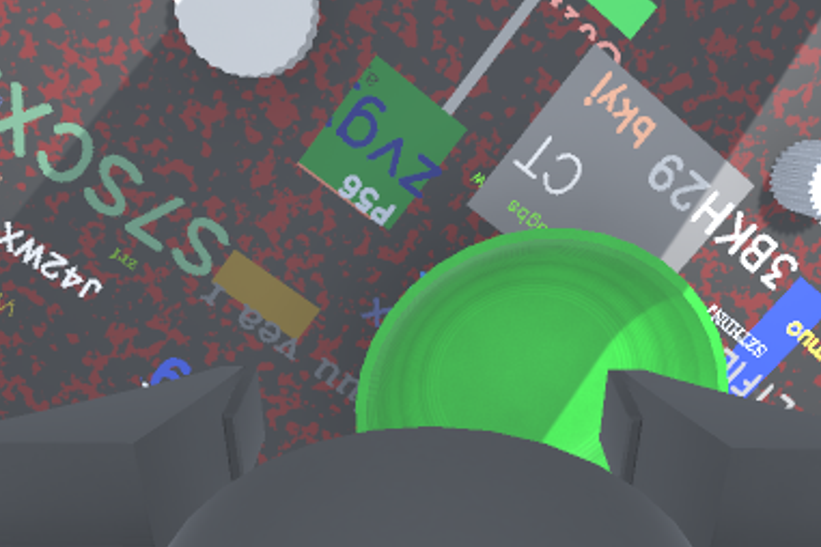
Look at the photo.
1. What's the approach distance from the fingertips to the bowl @ column 535, row 339? (in inches) Leave out the unit.
3.5
2. Teleop check — nudging the hand 4.7 inches forward, would it still be short of the cap @ column 246, row 3? Write 1 for yes and 0 for no.
0
3. To get my fingers lined up with the bowl @ column 535, row 339, which way and how far do I move sideways? (in inches) Leave out the unit. Count right as positive.
1.3
4. How far must the arm move sideways so the gripper is aligned with the cap @ column 246, row 3? (in inches) Leave out the unit. Use signs: + is right.
-1.9
5. To center the gripper on the gear @ column 817, row 175, go left or right?
right
6. Does the TCP fall short of the gear @ column 817, row 175 after 2 inches along its heading? Write 1 for yes and 0 for no.
1
7. how far in front of the tool tip is the point at column 395, row 373, along the approach
(in inches) Leave out the unit.
3.0
